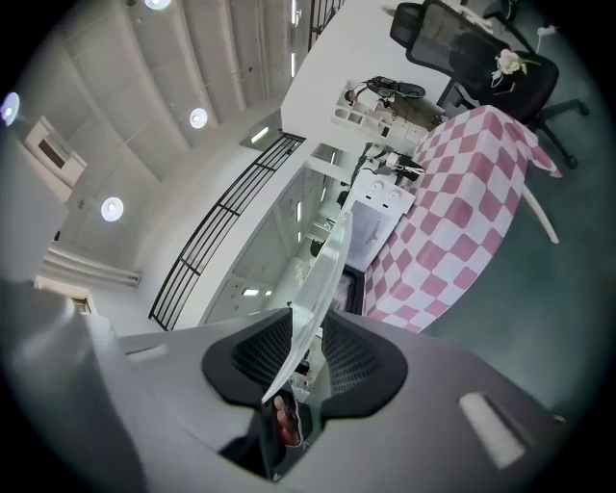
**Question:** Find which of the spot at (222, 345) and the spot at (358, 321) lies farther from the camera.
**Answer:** spot at (358, 321)

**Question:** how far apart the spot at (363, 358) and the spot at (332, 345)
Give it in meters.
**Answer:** 0.035

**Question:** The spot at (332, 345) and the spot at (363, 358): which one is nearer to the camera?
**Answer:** spot at (363, 358)

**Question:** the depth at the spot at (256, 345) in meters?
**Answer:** 0.069

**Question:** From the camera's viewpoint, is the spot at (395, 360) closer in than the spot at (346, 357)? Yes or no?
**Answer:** yes

